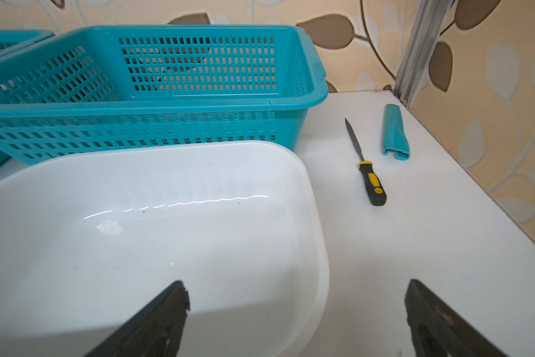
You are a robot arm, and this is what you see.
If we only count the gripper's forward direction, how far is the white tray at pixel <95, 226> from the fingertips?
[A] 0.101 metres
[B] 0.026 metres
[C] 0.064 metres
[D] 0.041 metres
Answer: A
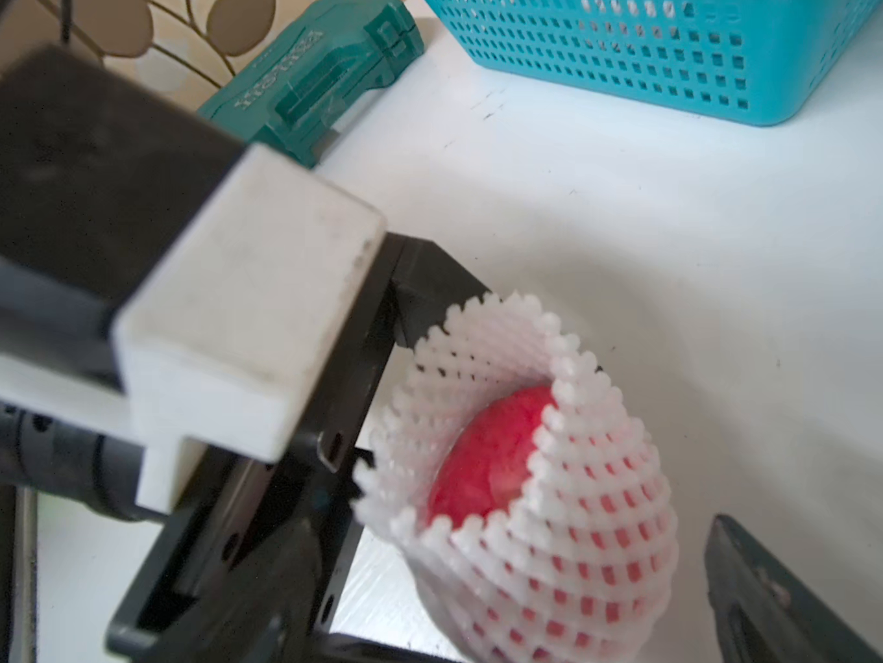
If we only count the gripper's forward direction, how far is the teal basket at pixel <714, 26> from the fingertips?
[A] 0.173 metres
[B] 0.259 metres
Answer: A
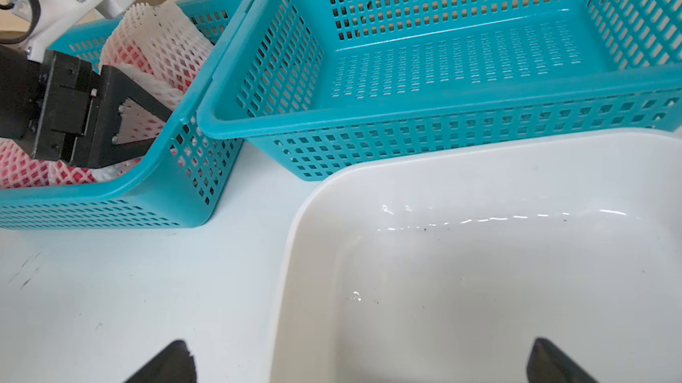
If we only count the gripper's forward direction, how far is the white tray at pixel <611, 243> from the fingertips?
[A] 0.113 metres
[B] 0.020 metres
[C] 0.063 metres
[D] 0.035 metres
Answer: A
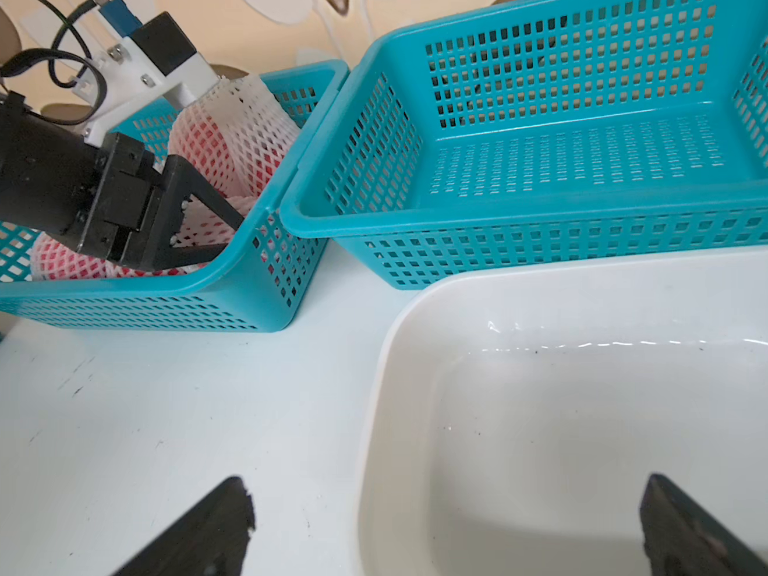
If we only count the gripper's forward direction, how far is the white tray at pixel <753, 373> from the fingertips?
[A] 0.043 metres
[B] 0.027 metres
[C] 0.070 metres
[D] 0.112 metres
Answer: D
